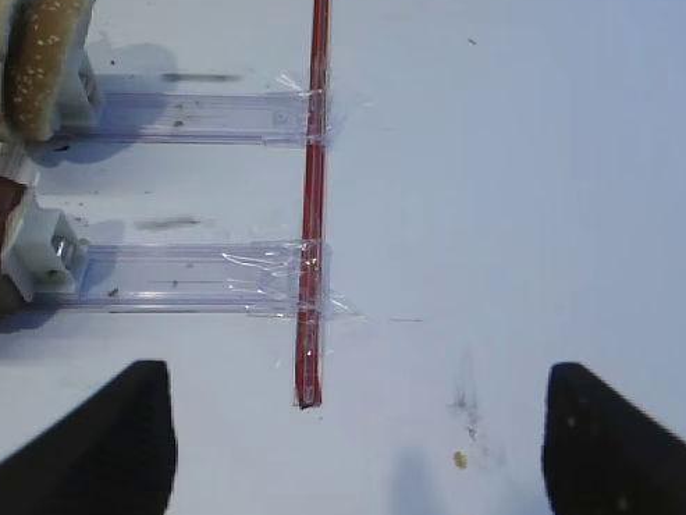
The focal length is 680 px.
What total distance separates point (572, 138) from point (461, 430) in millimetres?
191

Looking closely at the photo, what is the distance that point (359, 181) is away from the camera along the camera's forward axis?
371 mm

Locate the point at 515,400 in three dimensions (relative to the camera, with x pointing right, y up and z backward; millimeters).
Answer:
(77, -63, -303)

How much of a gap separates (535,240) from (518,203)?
2.4cm

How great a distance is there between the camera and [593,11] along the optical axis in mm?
456

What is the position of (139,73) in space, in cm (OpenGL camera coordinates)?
(-12.4, 11.3, -41.5)

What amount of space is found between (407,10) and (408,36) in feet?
0.089

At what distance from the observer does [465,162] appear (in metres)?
0.380

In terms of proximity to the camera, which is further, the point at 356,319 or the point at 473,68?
the point at 473,68

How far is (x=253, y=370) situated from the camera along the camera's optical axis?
0.310 meters

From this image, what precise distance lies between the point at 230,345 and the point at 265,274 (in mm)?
40

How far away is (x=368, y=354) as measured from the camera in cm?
31.4

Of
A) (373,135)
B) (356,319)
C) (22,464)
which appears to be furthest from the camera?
(373,135)

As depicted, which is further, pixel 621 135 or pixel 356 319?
pixel 621 135

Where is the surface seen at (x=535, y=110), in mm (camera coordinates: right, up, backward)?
(116, 88, -403)

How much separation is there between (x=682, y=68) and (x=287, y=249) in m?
0.282

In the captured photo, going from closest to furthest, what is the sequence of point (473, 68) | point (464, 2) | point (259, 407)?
point (259, 407)
point (473, 68)
point (464, 2)

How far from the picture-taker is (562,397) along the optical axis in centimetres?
10.8

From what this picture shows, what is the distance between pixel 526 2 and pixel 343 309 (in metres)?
0.273

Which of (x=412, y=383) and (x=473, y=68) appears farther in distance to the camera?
(x=473, y=68)

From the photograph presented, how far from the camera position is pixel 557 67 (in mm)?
425

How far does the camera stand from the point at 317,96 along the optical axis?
0.407 metres

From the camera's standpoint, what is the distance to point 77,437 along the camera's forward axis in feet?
0.301
